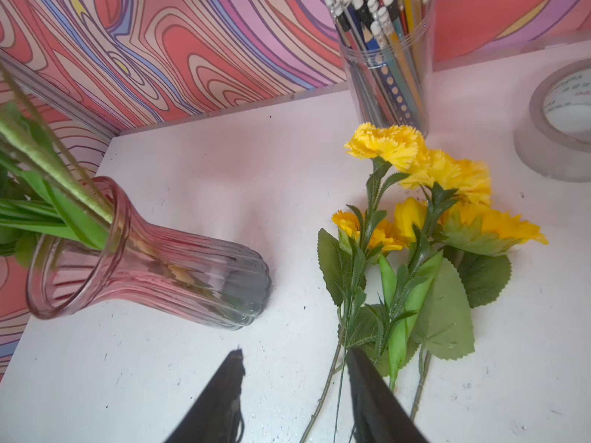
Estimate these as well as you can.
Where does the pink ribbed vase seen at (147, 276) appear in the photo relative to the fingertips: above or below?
above
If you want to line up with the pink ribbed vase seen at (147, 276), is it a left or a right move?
left
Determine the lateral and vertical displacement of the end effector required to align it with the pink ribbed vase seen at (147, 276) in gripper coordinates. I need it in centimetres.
left 12.4 cm, then down 4.0 cm
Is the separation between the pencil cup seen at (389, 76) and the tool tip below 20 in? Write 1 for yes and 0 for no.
1
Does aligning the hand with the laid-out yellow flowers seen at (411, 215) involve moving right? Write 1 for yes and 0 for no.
1
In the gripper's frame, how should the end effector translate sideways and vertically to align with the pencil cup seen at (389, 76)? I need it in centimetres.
right 8.6 cm, then up 9.7 cm
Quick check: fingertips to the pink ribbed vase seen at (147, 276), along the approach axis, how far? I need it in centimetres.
about 9.9 cm
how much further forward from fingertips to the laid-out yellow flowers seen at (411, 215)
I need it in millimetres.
about 162 mm
